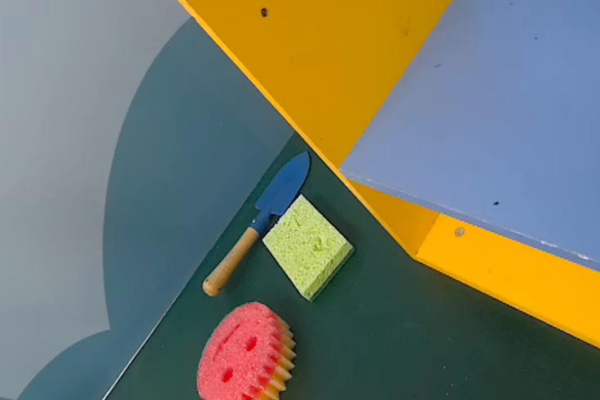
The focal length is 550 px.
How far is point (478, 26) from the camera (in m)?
0.456
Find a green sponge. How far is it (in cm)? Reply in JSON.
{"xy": [310, 247], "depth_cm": 60.8}
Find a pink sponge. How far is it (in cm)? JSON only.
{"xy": [244, 366], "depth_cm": 53.5}
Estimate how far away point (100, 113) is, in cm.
70.4
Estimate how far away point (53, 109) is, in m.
0.672
